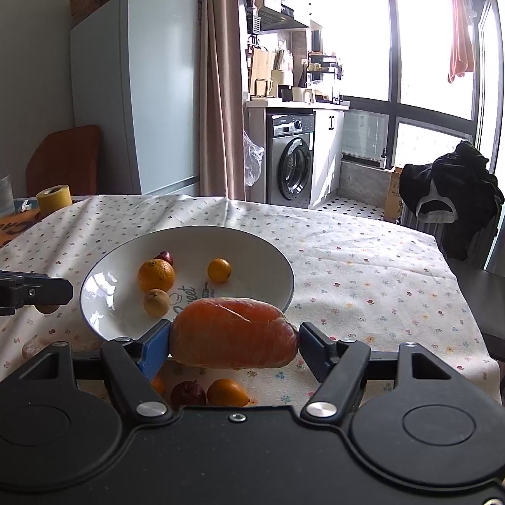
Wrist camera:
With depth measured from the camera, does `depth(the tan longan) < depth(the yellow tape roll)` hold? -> Yes.
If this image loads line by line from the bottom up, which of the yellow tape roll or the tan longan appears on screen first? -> The tan longan.
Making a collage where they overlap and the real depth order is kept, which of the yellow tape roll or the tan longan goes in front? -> The tan longan.
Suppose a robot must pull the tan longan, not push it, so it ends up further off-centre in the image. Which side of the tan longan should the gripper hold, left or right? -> Left.
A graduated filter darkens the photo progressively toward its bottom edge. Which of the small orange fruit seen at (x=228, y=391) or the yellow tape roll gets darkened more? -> The small orange fruit.
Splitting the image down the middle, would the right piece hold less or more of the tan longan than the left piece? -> Less.
